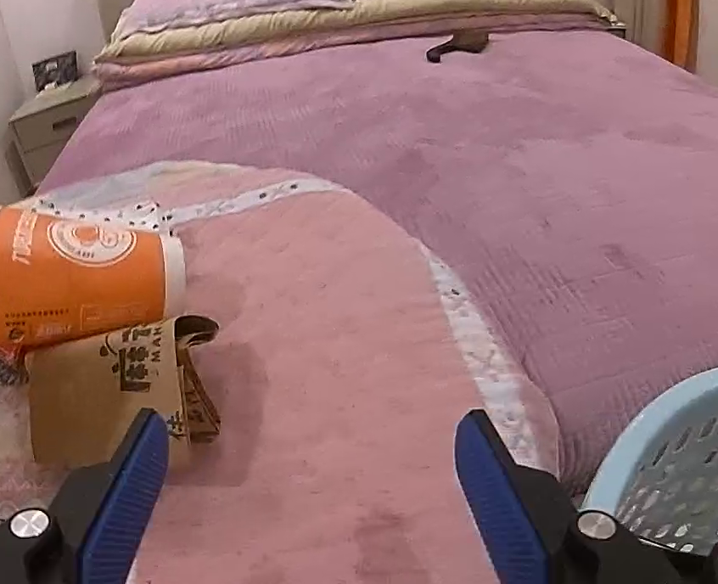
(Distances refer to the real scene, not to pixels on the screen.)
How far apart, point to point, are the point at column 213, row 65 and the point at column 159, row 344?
141.0cm
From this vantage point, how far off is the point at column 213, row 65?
138.2cm
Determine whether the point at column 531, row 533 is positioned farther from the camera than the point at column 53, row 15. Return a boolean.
false
